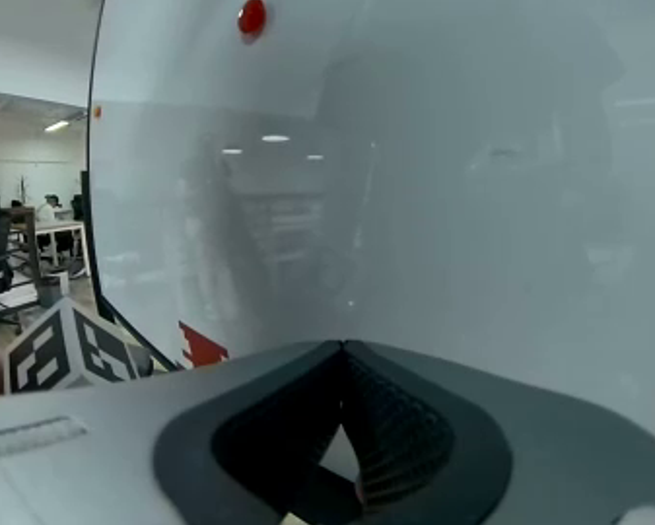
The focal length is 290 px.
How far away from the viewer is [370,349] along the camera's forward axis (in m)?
0.105

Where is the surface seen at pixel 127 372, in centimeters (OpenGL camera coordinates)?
(-13.1, -7.8, -17.7)

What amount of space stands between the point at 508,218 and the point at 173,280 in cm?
36.7

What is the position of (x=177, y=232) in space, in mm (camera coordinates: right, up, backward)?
(-175, 30, -325)

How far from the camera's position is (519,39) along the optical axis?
9.5 centimetres

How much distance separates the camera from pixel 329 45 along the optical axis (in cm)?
15.5

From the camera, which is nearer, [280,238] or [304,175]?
[304,175]

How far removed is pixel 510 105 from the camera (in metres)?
0.109

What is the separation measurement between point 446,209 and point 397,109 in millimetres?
60

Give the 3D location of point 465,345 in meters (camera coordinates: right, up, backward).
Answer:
(0.074, -0.048, -0.154)

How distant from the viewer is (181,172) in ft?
0.970

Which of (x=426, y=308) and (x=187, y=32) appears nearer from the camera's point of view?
(x=426, y=308)

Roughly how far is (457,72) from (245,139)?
16.9 centimetres

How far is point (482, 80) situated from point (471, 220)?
7.0 centimetres

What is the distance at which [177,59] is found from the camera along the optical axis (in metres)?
0.269

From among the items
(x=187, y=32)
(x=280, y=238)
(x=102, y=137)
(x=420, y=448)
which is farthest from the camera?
(x=102, y=137)

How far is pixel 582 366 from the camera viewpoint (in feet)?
0.390

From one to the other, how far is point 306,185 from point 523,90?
0.464 ft

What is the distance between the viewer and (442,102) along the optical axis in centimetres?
12.7

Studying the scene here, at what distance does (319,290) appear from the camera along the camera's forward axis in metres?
0.208

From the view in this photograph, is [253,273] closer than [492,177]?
No

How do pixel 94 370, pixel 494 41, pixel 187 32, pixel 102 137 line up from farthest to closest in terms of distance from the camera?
pixel 102 137 > pixel 187 32 > pixel 94 370 > pixel 494 41

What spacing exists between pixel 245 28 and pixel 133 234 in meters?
0.380
